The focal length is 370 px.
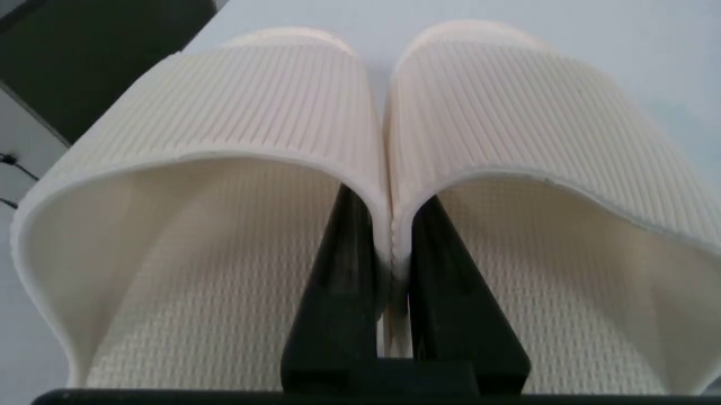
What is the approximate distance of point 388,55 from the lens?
1.278ft

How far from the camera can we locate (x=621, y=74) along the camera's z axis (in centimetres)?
34.4

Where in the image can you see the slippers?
[379,168]
